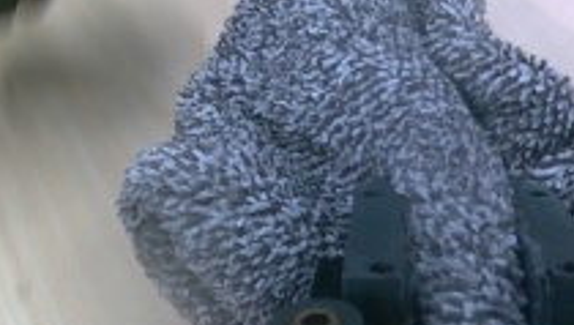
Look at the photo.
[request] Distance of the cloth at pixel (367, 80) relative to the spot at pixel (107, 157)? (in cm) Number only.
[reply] 14.1
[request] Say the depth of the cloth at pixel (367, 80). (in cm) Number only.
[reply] 11.3
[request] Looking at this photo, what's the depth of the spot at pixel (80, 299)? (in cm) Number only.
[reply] 20.1
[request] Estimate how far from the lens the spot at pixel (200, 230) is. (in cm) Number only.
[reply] 10.4
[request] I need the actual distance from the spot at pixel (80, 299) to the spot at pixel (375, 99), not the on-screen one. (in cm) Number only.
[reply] 13.5
